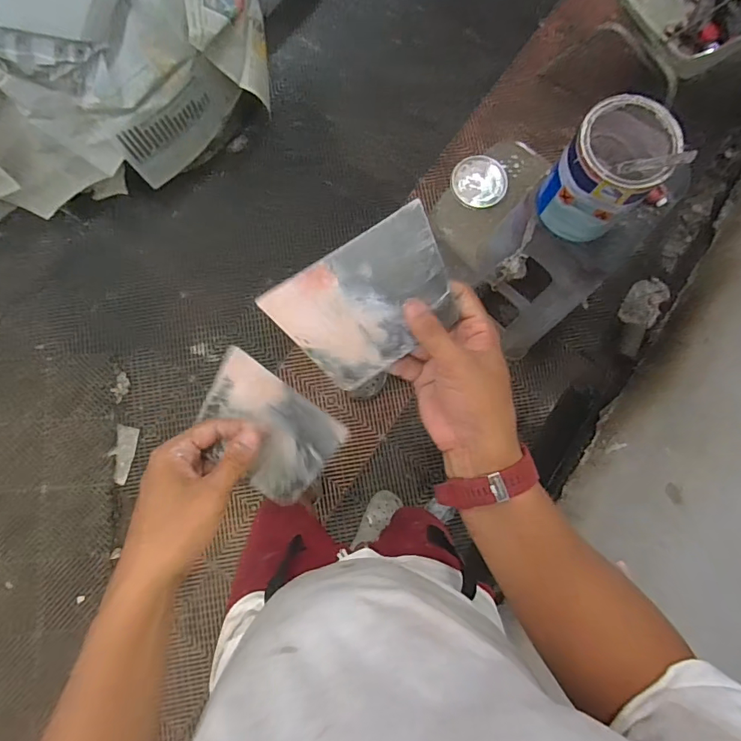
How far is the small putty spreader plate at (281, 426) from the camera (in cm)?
44.1
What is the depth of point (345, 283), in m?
0.362
